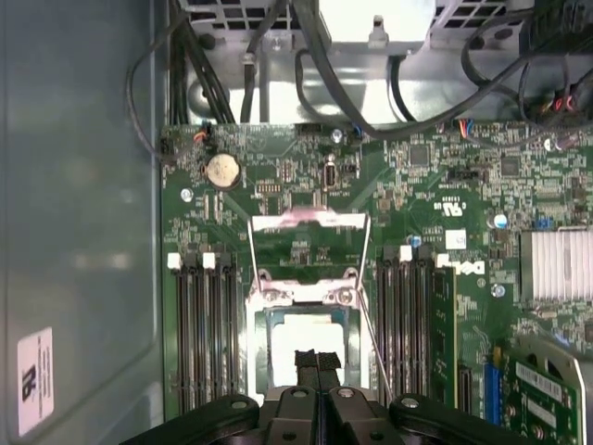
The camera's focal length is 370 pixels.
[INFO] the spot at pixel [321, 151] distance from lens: 0.23 m.
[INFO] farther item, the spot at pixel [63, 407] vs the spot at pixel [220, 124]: The spot at pixel [220, 124].
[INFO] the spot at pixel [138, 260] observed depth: 0.20 m.
